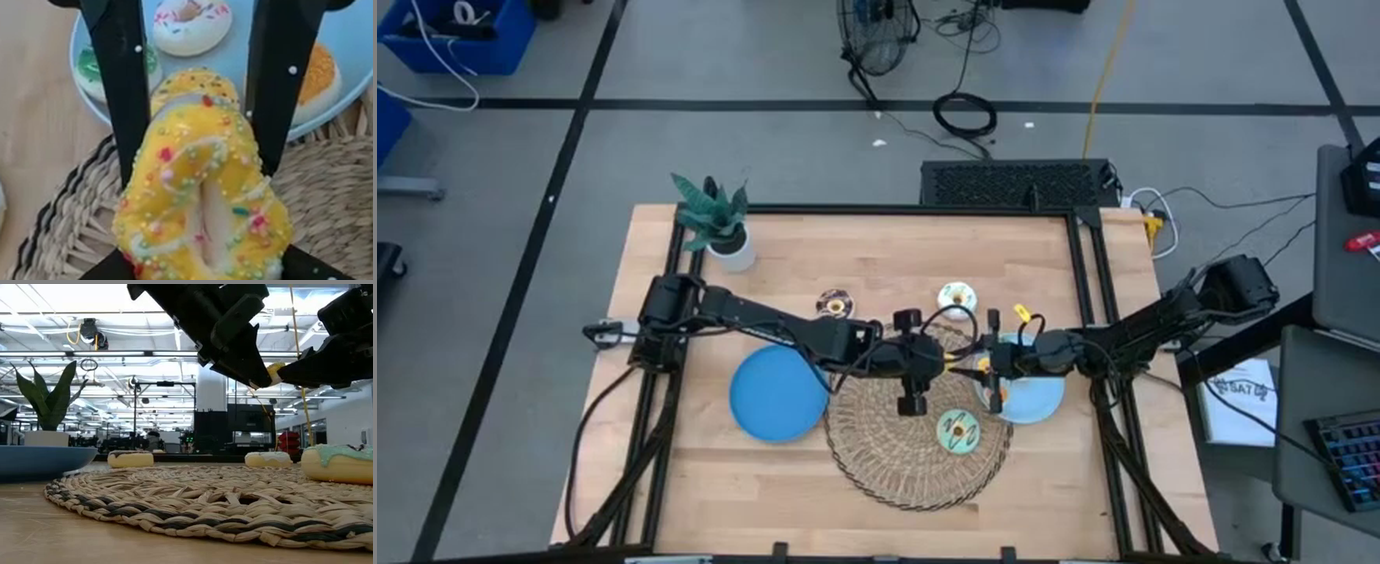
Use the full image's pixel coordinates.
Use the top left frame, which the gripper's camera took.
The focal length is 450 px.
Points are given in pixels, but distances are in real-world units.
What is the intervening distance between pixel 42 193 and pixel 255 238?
0.19 meters

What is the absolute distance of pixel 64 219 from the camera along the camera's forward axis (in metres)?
0.24

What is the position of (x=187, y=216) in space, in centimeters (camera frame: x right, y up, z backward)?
(0.0, -1.5, -8.8)

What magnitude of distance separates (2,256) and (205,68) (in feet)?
0.50

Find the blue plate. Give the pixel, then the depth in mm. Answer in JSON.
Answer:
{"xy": [362, 47], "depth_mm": 238}

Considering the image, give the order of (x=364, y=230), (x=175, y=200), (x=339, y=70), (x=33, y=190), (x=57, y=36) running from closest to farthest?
(x=175, y=200) → (x=364, y=230) → (x=339, y=70) → (x=33, y=190) → (x=57, y=36)

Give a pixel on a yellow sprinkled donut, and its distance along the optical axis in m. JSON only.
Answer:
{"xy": [203, 233], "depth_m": 0.089}

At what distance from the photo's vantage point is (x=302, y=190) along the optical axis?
224 mm

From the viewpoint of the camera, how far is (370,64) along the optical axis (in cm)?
23.1

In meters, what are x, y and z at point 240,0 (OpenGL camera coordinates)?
(0.032, 0.083, -0.278)

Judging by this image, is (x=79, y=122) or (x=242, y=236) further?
(x=79, y=122)

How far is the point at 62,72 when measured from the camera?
0.29 meters

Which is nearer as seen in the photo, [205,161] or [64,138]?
[205,161]

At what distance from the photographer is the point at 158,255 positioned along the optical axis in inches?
3.30

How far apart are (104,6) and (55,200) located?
0.17 metres

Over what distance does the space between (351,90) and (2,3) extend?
263 millimetres

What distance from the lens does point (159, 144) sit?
0.288ft

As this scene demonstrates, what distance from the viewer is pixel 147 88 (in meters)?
0.10

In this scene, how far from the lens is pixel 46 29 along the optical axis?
1.046 ft
